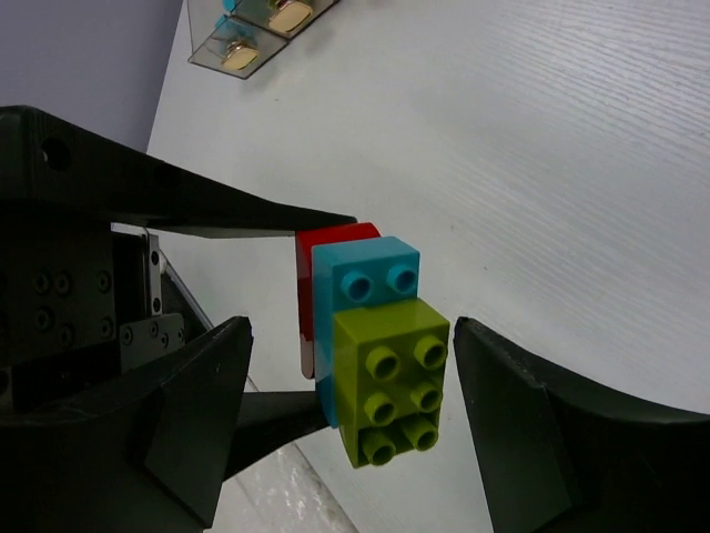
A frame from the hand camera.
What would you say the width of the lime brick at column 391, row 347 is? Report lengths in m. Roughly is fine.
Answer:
around 0.03 metres
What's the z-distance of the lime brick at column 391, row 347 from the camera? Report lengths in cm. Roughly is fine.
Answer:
around 13 centimetres
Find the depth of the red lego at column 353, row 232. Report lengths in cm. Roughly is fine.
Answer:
around 17 centimetres
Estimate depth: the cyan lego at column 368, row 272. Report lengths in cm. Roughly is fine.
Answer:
around 14 centimetres
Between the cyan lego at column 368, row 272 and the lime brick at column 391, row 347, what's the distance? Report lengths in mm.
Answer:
around 25 millimetres
